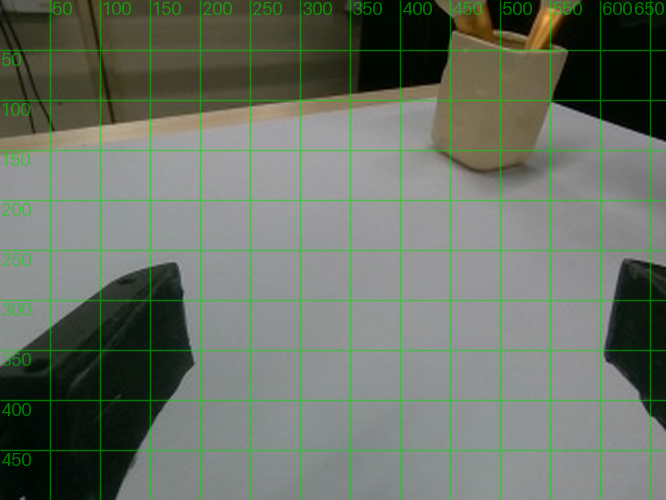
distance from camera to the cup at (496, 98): 0.370 m.
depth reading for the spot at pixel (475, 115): 0.387 m.
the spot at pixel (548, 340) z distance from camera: 0.240 m.
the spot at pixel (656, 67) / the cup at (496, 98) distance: 0.584 m.
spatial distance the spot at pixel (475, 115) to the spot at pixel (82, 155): 0.328 m.
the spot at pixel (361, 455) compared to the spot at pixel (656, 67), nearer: The spot at pixel (361, 455).
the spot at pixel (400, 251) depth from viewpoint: 0.298 m.
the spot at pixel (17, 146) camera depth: 0.421 m.
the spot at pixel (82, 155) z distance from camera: 0.369 m.
